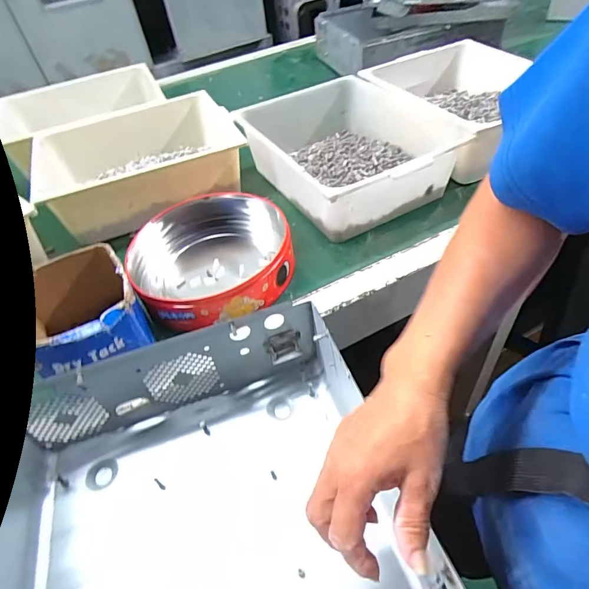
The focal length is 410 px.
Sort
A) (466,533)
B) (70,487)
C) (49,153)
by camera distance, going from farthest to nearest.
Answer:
(49,153)
(466,533)
(70,487)

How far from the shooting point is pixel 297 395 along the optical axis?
0.47 metres

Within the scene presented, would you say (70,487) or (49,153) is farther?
(49,153)

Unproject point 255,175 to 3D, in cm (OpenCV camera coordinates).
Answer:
(-7.9, -24.0, 81.9)

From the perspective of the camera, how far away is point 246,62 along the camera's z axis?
1.31 meters

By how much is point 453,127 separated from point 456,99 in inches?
12.02

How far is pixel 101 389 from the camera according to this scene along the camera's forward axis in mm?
415

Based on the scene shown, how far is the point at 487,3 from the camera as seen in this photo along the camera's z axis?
946 mm

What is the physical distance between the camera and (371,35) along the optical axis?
3.365ft

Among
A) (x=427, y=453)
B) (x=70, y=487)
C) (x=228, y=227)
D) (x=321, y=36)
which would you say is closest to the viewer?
(x=427, y=453)

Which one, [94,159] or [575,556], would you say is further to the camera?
[94,159]

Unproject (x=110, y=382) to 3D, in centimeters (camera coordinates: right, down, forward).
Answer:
(-18.7, 9.0, 41.2)

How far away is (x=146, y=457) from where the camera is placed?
44.3cm

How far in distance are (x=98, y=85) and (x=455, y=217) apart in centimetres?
89.6

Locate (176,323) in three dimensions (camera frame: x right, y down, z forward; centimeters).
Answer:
(-16.3, 4.0, 56.0)

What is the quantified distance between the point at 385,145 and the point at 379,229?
215 millimetres

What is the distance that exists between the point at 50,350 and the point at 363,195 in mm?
443

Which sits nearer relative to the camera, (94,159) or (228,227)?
(228,227)

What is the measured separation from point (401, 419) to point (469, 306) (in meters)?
0.09

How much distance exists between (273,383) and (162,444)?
0.460ft

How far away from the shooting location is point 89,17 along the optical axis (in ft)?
3.90

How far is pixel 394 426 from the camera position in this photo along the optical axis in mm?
242

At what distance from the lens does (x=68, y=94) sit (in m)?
0.97
